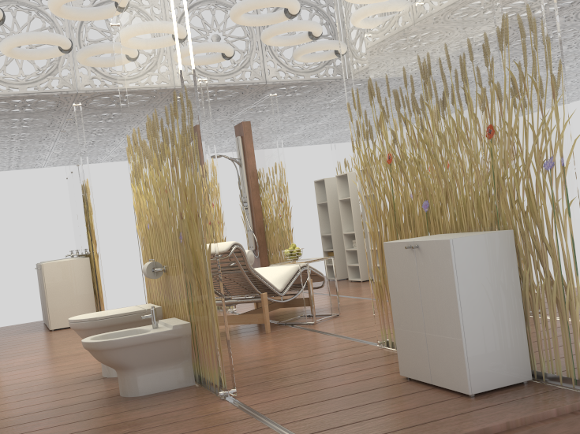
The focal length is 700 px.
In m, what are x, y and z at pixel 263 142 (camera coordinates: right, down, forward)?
(-0.36, -1.01, 9.51)

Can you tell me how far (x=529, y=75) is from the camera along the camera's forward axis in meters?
3.12

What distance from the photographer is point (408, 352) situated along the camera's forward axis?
3.61m

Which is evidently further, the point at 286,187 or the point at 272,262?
the point at 272,262

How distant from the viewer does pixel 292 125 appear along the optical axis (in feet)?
44.8

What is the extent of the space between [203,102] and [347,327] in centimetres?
339

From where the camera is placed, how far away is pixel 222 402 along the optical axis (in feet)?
12.0

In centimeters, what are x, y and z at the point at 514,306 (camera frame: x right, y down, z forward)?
(105, 42, 329)

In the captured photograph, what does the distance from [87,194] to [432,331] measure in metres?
5.72

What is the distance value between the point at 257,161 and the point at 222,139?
15.5 feet

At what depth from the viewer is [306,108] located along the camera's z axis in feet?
38.8

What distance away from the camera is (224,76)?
361 inches

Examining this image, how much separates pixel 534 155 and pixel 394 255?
2.84 ft

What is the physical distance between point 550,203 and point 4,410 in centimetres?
324

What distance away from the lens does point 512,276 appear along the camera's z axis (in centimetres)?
330

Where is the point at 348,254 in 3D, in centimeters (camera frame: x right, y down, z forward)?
(80, 52, 964)

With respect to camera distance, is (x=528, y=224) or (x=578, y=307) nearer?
(x=578, y=307)

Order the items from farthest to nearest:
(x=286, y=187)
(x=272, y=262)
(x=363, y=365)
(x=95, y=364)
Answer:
(x=272, y=262)
(x=286, y=187)
(x=95, y=364)
(x=363, y=365)

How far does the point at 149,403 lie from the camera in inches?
151

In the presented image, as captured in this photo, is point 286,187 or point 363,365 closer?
point 363,365

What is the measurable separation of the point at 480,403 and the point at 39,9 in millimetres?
7283

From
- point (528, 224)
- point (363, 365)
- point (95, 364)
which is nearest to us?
point (528, 224)

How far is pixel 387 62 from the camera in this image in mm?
4160
